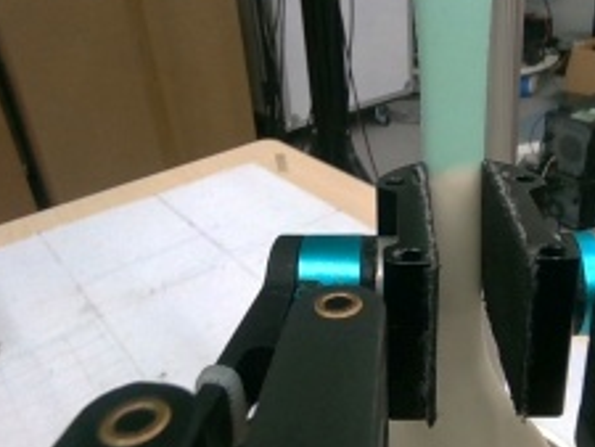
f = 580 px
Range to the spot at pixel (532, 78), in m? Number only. 2.725
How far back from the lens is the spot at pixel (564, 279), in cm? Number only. 6.9
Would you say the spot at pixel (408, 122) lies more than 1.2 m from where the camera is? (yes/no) yes
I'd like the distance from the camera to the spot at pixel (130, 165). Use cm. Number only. 202.5
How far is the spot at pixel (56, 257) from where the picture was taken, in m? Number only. 0.629
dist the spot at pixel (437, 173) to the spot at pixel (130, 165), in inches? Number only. 79.5
